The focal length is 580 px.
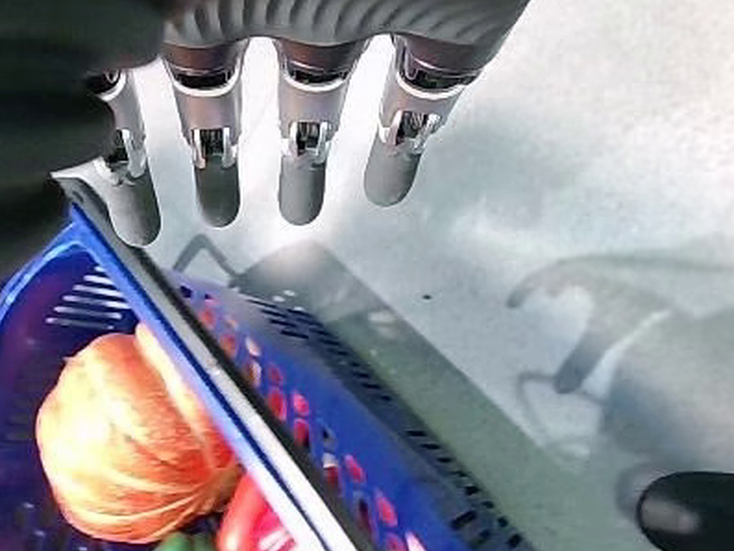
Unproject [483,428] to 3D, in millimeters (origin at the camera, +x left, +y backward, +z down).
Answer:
(-108, -570, 144)

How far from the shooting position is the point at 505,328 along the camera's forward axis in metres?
0.573

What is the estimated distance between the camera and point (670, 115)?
547 millimetres

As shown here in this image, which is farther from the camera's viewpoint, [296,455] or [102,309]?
[102,309]

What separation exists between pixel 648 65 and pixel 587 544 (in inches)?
15.77

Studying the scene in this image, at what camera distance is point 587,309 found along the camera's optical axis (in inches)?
21.78

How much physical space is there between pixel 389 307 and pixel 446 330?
0.061m

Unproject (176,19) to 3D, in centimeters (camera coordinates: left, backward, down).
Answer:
(2.3, -7.2, -3.1)

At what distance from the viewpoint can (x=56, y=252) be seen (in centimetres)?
39.4

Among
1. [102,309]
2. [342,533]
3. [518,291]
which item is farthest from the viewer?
[518,291]

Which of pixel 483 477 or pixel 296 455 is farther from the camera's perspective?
pixel 483 477

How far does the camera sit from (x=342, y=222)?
641 millimetres

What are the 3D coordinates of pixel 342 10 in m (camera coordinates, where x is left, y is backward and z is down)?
(0.004, -0.083, -0.034)

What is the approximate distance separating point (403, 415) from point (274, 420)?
0.301 metres

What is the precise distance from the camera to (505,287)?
1.893 feet

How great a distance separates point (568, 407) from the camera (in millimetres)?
549

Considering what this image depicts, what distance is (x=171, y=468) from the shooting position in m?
0.380

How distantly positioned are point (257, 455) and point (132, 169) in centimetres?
14.3

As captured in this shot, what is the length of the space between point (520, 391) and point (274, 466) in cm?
36.9

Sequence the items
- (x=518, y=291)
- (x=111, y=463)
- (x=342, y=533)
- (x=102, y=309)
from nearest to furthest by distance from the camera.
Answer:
1. (x=342, y=533)
2. (x=111, y=463)
3. (x=102, y=309)
4. (x=518, y=291)

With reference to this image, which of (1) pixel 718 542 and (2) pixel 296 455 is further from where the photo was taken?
(1) pixel 718 542

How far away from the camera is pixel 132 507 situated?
0.382m
